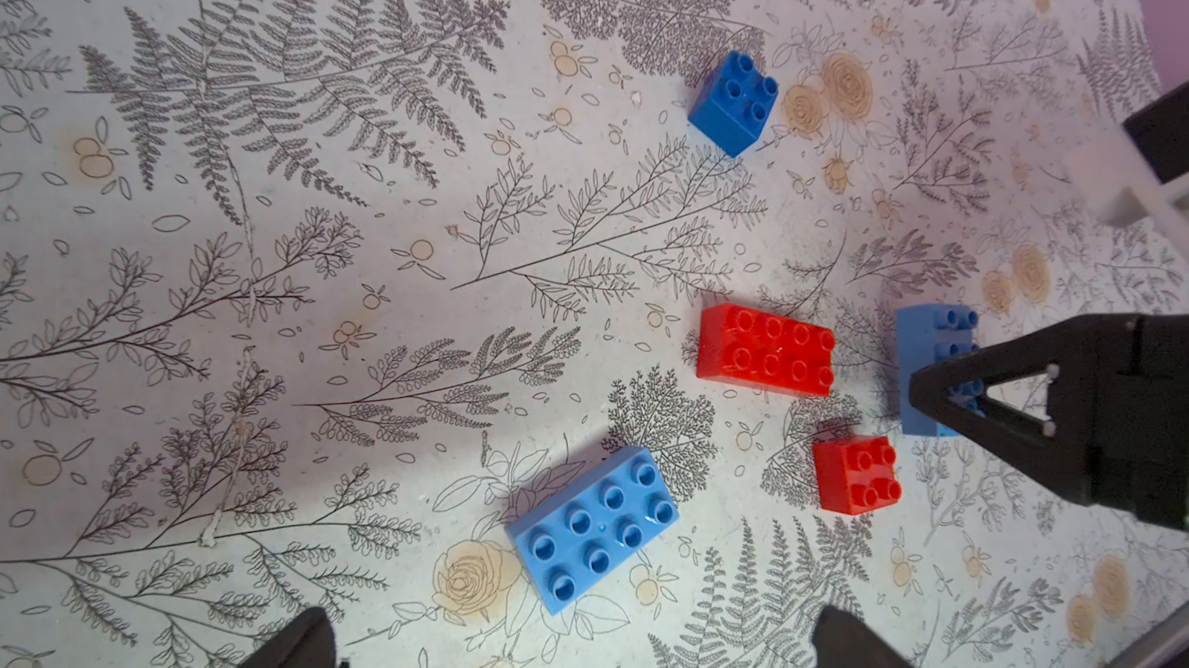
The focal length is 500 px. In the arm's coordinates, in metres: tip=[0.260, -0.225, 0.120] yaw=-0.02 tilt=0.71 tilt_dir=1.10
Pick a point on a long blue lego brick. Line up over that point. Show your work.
Long blue lego brick: pixel (609, 514)
Spot straight below the gripper: (485, 522)
Error right in the picture ≈ 0.045 m
Error up in the picture ≈ 0.003 m
Picture right, in the arm's axes = (cos(yaw), sin(yaw)) = (cos(-0.02), sin(-0.02)) = (1.000, -0.020)
Picture up, in the arm's axes = (-sin(yaw), cos(yaw)) = (0.020, 1.000)
Move = error right · picture right + error up · picture up = 0.045 · (1.000, -0.020) + 0.003 · (0.020, 1.000) = (0.045, 0.002) m
Target = tip + move = (0.260, -0.225) + (0.045, 0.002) = (0.305, -0.223) m
Distance to move = √(0.045² + 0.002²) = 0.045 m
Lined up already (within 0.02 m)? 0.045 ≥ 0.02, so no
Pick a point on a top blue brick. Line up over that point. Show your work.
Top blue brick: pixel (732, 108)
Spot straight below the gripper: (485, 522)
Error right in the picture ≈ 0.110 m
Error up in the picture ≈ 0.178 m
Picture right, in the arm's axes = (cos(yaw), sin(yaw)) = (cos(-0.02), sin(-0.02)) = (1.000, -0.020)
Picture up, in the arm's axes = (-sin(yaw), cos(yaw)) = (0.020, 1.000)
Move = error right · picture right + error up · picture up = 0.110 · (1.000, -0.020) + 0.178 · (0.020, 1.000) = (0.114, 0.176) m
Target = tip + move = (0.260, -0.225) + (0.114, 0.176) = (0.374, -0.049) m
Distance to move = √(0.114² + 0.176²) = 0.210 m
Lined up already (within 0.02 m)? 0.210 ≥ 0.02, so no
